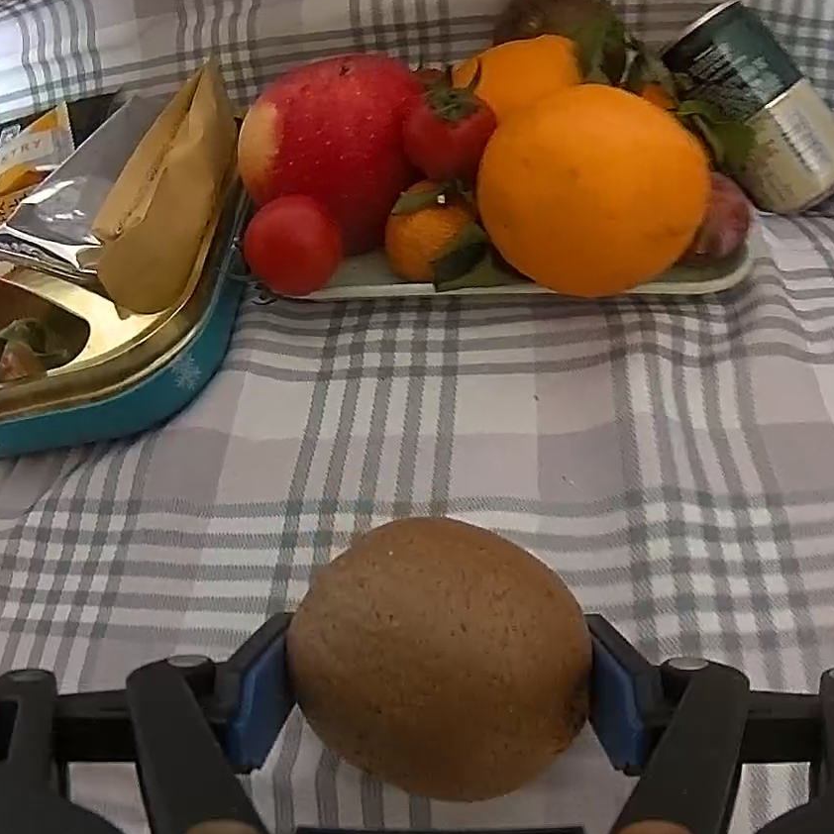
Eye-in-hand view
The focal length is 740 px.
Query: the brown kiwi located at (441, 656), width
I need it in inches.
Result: 2.0 in
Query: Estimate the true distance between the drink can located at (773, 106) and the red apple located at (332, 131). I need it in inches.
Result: 7.3 in
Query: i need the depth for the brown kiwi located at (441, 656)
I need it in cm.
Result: 10.7 cm
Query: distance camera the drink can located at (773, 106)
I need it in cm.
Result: 27.1 cm
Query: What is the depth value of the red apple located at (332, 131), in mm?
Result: 234 mm
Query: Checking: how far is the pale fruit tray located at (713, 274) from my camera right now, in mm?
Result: 242 mm
